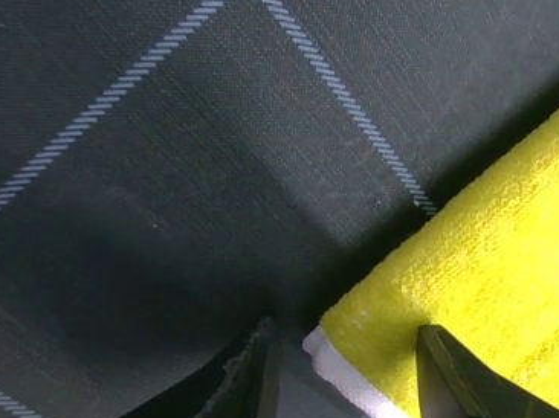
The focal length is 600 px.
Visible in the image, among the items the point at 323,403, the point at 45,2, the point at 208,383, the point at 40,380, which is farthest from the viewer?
the point at 323,403

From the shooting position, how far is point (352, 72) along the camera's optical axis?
0.139 meters

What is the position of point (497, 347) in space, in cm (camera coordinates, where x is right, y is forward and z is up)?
(6.0, 15.8, -3.8)

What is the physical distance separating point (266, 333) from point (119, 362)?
1.47 inches

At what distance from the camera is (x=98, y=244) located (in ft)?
0.448

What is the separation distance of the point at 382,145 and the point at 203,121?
0.043 metres

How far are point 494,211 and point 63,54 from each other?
101 mm

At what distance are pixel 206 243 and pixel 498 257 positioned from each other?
0.072 metres

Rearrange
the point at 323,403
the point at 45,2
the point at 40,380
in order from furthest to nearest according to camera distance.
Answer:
the point at 323,403, the point at 40,380, the point at 45,2

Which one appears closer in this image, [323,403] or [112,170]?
[112,170]

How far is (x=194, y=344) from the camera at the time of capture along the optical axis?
149 mm

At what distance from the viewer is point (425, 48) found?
0.141 metres

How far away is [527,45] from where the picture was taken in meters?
0.147

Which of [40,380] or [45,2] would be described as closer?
[45,2]

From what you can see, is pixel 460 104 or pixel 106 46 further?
pixel 460 104

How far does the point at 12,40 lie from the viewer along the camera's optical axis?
0.400 ft

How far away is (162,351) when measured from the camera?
0.484 feet

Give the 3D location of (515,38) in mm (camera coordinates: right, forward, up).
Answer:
(59, 146, 42)

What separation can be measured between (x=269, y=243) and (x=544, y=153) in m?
0.073

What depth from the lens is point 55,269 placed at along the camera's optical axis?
0.445 feet

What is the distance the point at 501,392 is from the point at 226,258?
0.074 m

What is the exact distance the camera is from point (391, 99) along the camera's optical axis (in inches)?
5.63

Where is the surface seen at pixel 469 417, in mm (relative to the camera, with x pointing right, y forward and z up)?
(27, 80, -29)
